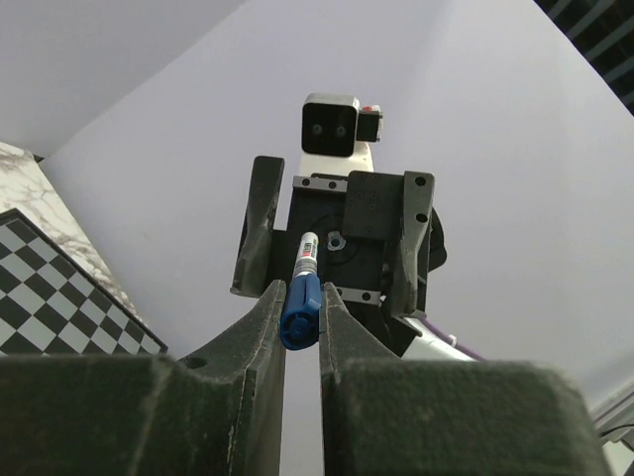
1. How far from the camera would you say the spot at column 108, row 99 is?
76.7 cm
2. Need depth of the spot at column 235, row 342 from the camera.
8.7 cm
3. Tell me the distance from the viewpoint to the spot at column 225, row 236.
75.8 cm
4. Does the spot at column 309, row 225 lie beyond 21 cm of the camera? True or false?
True
